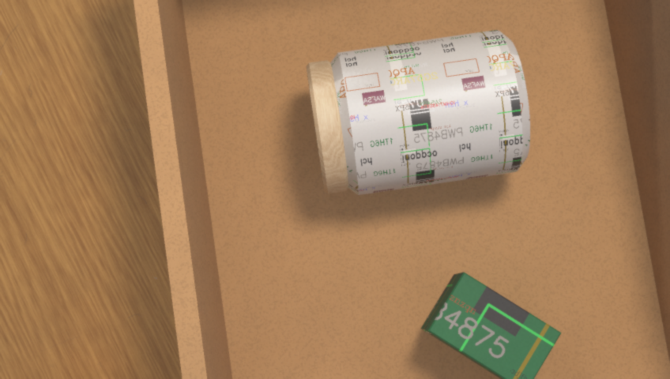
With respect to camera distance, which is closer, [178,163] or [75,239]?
[178,163]

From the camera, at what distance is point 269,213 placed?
2.144ft

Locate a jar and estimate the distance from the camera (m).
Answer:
[419, 113], 0.573 m

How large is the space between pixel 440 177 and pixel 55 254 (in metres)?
0.253

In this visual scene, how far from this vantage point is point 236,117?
66.1 cm

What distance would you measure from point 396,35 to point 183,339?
0.837 feet

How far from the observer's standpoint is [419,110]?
0.573m

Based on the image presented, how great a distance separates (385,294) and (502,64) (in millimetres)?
167

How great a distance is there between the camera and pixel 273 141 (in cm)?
65.9

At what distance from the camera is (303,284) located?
649mm

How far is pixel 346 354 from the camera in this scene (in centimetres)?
64.4

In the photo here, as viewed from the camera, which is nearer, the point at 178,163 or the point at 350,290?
the point at 178,163

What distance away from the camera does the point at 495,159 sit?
591mm

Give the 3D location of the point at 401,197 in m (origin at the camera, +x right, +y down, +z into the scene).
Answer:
(0.043, 0.005, 0.655)

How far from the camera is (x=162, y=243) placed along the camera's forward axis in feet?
2.152

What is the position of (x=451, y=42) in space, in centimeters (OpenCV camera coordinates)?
(6.8, -8.6, 59.5)

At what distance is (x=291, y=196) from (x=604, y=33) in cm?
23.0

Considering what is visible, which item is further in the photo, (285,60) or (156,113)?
(285,60)
